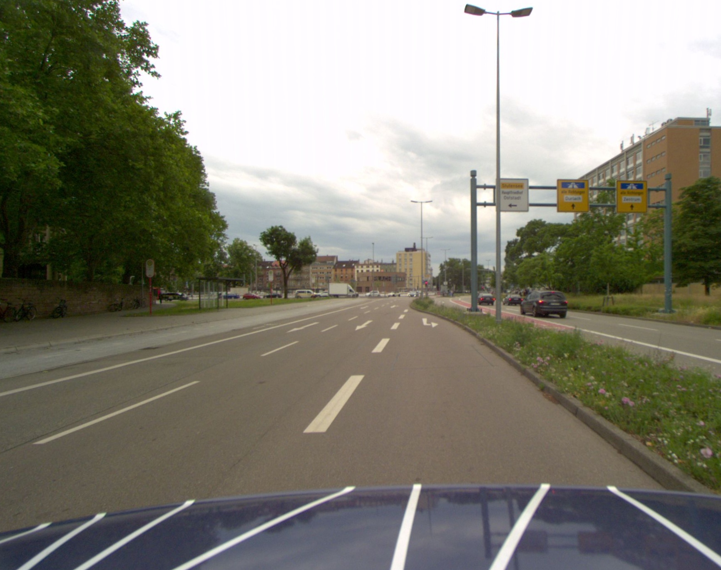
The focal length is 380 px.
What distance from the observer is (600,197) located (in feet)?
148

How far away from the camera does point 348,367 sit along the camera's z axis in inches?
348

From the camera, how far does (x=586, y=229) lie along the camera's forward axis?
151 feet

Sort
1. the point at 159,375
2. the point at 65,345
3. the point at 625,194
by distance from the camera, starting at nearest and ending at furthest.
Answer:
1. the point at 159,375
2. the point at 65,345
3. the point at 625,194

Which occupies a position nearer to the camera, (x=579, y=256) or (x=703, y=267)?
(x=703, y=267)

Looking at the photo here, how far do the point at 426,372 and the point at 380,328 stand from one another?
389 inches

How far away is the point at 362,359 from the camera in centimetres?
965

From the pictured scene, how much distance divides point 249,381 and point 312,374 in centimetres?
123

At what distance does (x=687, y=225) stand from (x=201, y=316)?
4019cm

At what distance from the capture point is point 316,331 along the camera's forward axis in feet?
57.1

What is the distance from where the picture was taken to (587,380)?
5211mm

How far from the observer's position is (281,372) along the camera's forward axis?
875cm

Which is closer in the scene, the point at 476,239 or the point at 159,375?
the point at 159,375

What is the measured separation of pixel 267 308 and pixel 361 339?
22.2m

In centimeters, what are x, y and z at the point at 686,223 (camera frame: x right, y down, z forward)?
(3098, -584, 3163)

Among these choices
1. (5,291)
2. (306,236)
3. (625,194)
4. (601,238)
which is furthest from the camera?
(306,236)

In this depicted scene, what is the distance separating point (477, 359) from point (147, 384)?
23.2 feet

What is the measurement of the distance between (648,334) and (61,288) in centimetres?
3173

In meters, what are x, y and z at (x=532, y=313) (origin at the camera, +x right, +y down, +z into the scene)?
(10.52, 1.74, 21.48)

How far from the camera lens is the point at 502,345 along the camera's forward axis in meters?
9.30

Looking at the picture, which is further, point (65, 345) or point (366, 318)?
point (366, 318)

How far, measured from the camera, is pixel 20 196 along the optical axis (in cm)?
2494

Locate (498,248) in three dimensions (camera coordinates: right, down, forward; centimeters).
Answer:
(536, -138, 1387)
